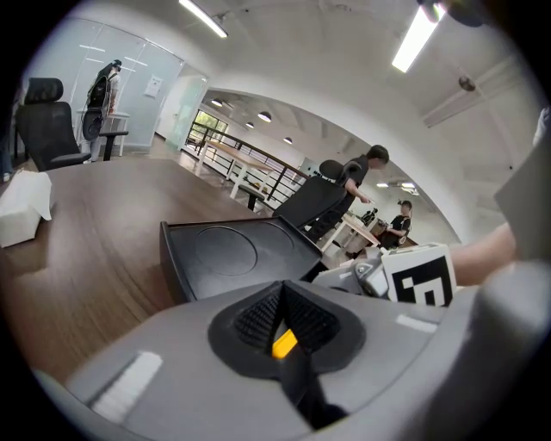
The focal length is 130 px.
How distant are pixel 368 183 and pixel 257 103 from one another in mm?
4833

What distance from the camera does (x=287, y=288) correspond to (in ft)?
0.319

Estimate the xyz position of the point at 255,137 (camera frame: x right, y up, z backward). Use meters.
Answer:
(-0.789, 2.896, -4.092)

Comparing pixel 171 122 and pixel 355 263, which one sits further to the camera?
pixel 171 122

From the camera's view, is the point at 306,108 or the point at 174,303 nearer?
the point at 174,303

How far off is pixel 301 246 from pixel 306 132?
4513 millimetres

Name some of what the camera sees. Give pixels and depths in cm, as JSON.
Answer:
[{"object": "lid", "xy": [228, 251], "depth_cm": 15.6}]

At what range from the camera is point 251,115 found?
3.859m

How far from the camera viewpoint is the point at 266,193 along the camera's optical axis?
2.964m

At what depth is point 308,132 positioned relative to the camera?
3632mm

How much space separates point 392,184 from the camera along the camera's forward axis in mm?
3739

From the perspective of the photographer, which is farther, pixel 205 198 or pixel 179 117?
pixel 179 117

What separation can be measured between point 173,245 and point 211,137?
436.6 cm

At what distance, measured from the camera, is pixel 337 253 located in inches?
105.10

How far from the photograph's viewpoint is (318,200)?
0.690m

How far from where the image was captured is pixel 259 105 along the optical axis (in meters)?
3.643

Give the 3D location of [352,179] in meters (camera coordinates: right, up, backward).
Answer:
(0.737, 0.394, -1.146)

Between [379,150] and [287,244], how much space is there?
1.466 m
